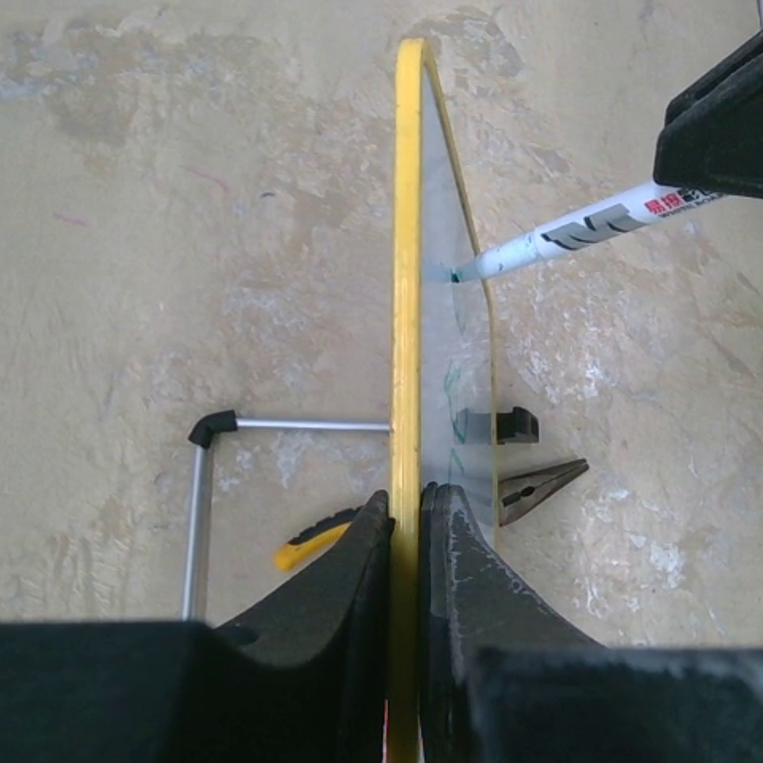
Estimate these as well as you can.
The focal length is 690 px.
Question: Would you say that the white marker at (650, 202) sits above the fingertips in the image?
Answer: yes

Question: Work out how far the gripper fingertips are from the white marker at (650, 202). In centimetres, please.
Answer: 9.0 centimetres

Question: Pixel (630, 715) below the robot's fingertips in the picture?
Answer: yes

